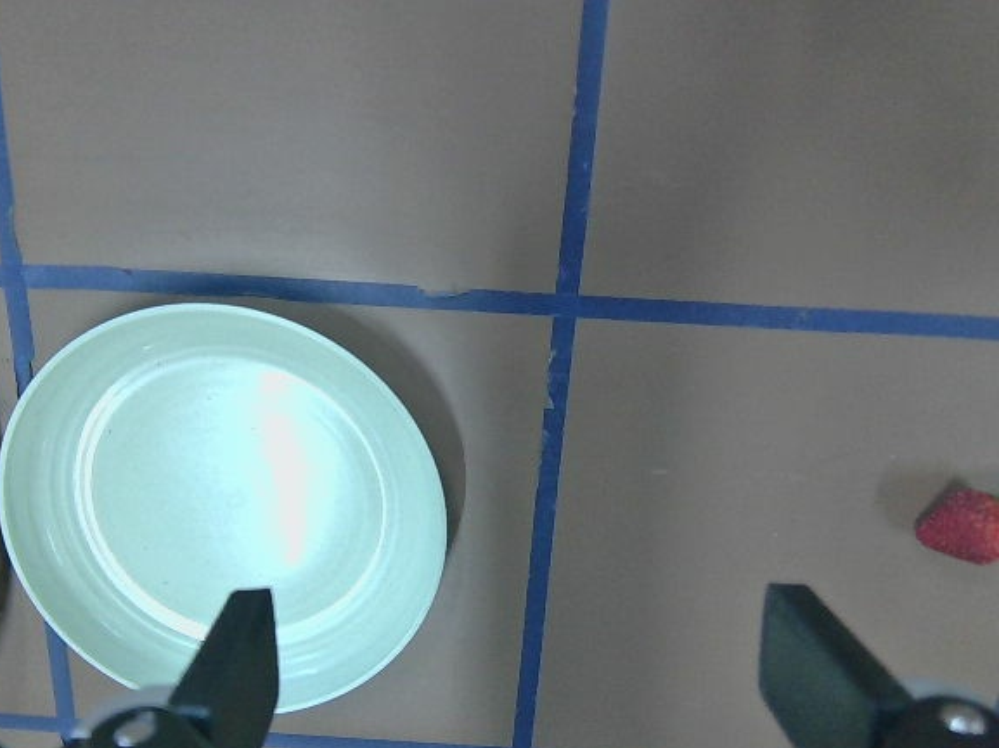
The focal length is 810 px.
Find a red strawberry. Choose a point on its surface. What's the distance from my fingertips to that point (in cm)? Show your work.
Where the fingertips would meet: at (516, 608), depth ≈ 15.9 cm
Red strawberry: at (958, 527), depth ≈ 34.8 cm
Forward = object depth - fingertip depth = 34.8 - 15.9 = 18.9 cm
Right of the fingertips ≈ 20.4 cm
Down from the fingertips ≈ 1.1 cm
Straight-line distance = √(forward² + right² + down²) = √(18.9² + 20.4² + 1.1²) = 27.8 cm
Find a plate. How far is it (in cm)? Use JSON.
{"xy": [199, 452], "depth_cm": 36.4}
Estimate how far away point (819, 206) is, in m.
0.327
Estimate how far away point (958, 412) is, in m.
0.353
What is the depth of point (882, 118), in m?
0.316
